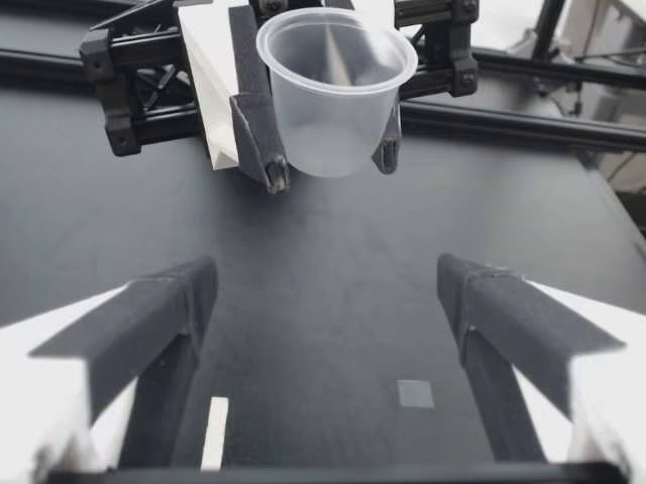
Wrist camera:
Report the point-to-point distance between the spot at (337,197) and the spot at (228,249).
a) 2.0 inches b) 4.2 inches
b) 4.2 inches
Report the point-to-point distance between the spot at (325,402) and the spot at (227,314).
a) 3.2 inches b) 5.2 inches c) 8.5 inches d) 13.8 inches
a) 3.2 inches
Report the point-to-point distance between the spot at (111,268) and the spot at (334,361).
a) 5.9 inches b) 10.7 inches c) 19.5 inches
a) 5.9 inches
Who's closer to the camera, the spot at (228,249) or the spot at (325,402)?
a) the spot at (325,402) b) the spot at (228,249)
a) the spot at (325,402)
